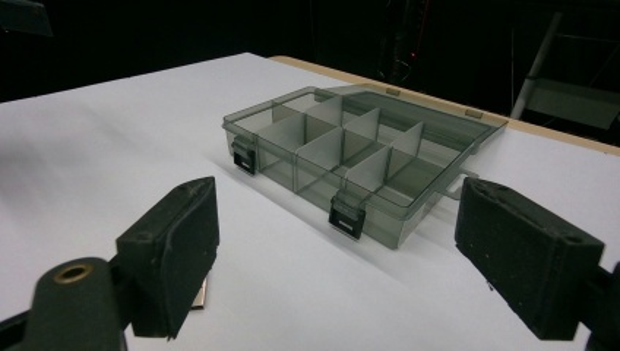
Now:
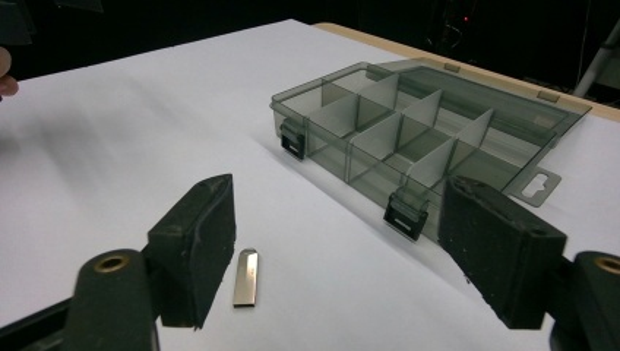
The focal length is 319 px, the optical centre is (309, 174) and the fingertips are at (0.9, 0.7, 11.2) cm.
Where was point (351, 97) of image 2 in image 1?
[298, 116]
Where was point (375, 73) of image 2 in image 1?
[322, 96]
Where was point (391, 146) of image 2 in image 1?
[336, 159]
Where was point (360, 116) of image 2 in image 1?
[308, 133]
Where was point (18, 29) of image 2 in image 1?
out of view
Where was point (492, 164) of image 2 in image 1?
[424, 169]
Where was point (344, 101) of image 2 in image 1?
[291, 119]
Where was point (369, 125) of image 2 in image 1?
[312, 138]
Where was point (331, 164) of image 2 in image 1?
[282, 178]
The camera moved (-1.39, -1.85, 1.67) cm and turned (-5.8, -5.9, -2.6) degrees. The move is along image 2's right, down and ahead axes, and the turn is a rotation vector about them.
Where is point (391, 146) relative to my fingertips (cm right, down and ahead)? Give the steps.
Same point in image 1: (336, 159)
Lens distortion: small
Corrected for the turn = (336, 159) rotated by (5.8, 5.9, 2.6) degrees = (371, 128)
Shift in x = 371 - 391 = -20 px
Pixels from centre = 371 - 309 = 62 px
Depth = (focal length · move right - pixels from centre · move ahead) / shift = (319 · (-1.39) - 62 · 1.67) / (-20) = (-443.41 - 103.54) / (-20) = -546.95 / (-20) = 27.3 cm
Right of the camera = (x - centre x) · depth / focal length = (391 - 309) · 27.3 / 319 = 7.0 cm
Down from the camera = (y - centre y) · depth / focal length = (146 - 174) · 27.3 / 319 = -2.4 cm
Offset = (right, down, depth) - fingertips = (7.0, -2.4, 27.3) - (0.9, 0.7, 11.2) = (6.1, -3.1, 16.1) cm
Would closing now pinch that exact spot? no
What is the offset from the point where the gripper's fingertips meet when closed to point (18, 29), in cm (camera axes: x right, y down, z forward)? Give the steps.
Same point in image 1: out of view, so can't triangulate
Estimated depth ≈ 19.7 cm
Right of the camera = (x - centre x) · depth / focal length = (18 - 309) · 19.7 / 319 = -18.0 cm
Down from the camera = (y - centre y) · depth / focal length = (29 - 174) · 19.7 / 319 = -9.0 cm
Offset = (right, down, depth) - fingertips = (-18.0, -9.0, 19.7) - (0.9, 0.7, 11.2) = (-18.9, -9.7, 8.5) cm
Would closing now pinch that exact spot? no
